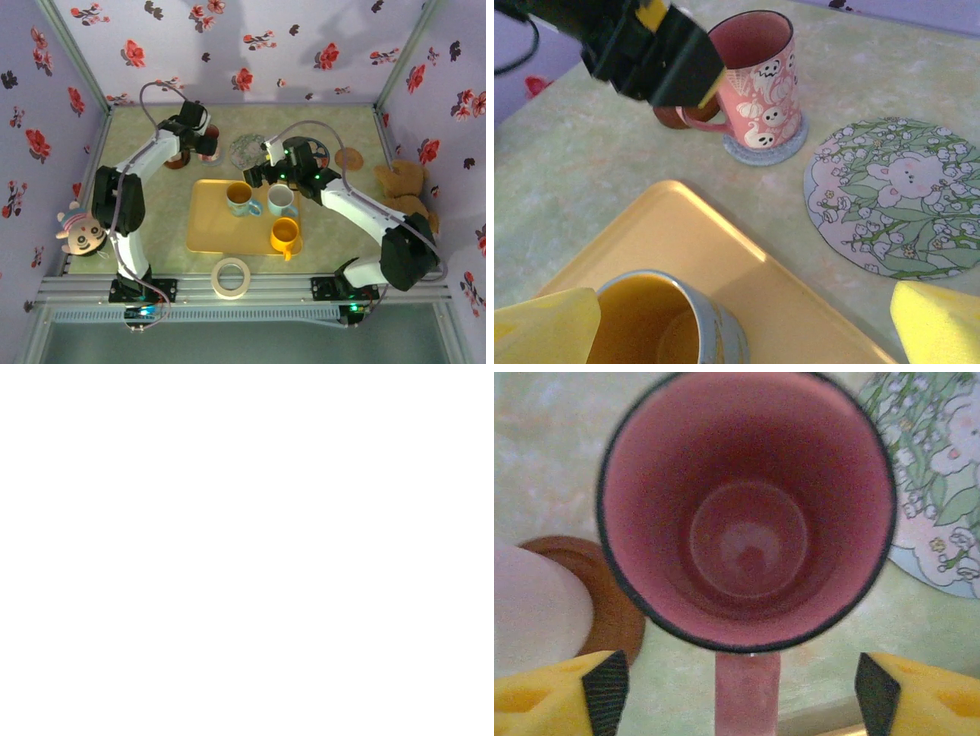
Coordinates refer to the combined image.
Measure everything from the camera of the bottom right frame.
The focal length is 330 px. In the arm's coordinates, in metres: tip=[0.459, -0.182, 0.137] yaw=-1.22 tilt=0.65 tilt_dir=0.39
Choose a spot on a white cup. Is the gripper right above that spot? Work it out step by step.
White cup: at (517, 611)
Spot straight below the gripper: (740, 647)
Gap right in the image ≈ -0.083 m
Gap up in the image ≈ 0.008 m
Image right, in the arm's axes = (cos(yaw), sin(yaw)) = (cos(-1.22), sin(-1.22)) = (0.344, -0.939)
Image up, in the arm's axes = (-sin(yaw), cos(yaw)) = (0.939, 0.344)
Move = gap right × image right + gap up × image up = -0.083 × (0.344, -0.939) + 0.008 × (0.939, 0.344) = (-0.021, 0.081) m
Target = tip + move = (0.459, -0.182) + (-0.021, 0.081) = (0.438, -0.101) m
Length of the move = √((-0.021)² + 0.081²) = 0.084 m
Lined up (within 0.02 m)? 0.084 ≥ 0.02, so no
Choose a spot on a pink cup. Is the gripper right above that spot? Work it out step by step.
Pink cup: at (745, 501)
Spot straight below the gripper: (740, 647)
Gap right in the image ≈ -0.001 m
Gap up in the image ≈ 0.071 m
Image right, in the arm's axes = (cos(yaw), sin(yaw)) = (cos(-1.22), sin(-1.22)) = (0.344, -0.939)
Image up, in the arm's axes = (-sin(yaw), cos(yaw)) = (0.939, 0.344)
Move = gap right × image right + gap up × image up = -0.001 × (0.344, -0.939) + 0.071 × (0.939, 0.344) = (0.066, 0.025) m
Target = tip + move = (0.459, -0.182) + (0.066, 0.025) = (0.525, -0.157) m
Length of the move = √(0.066² + 0.025²) = 0.071 m
Lined up (within 0.02 m)? 0.071 ≥ 0.02, so no
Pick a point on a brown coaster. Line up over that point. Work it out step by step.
Brown coaster: at (614, 603)
Spot straight below the gripper: (740, 647)
Gap right in the image ≈ -0.081 m
Gap up in the image ≈ 0.007 m
Image right, in the arm's axes = (cos(yaw), sin(yaw)) = (cos(-1.22), sin(-1.22)) = (0.344, -0.939)
Image up, in the arm's axes = (-sin(yaw), cos(yaw)) = (0.939, 0.344)
Move = gap right × image right + gap up × image up = -0.081 × (0.344, -0.939) + 0.007 × (0.939, 0.344) = (-0.021, 0.078) m
Target = tip + move = (0.459, -0.182) + (-0.021, 0.078) = (0.438, -0.104) m
Length of the move = √((-0.021)² + 0.078²) = 0.081 m
Lined up before the move (within 0.02 m)? 0.081 ≥ 0.02, so no
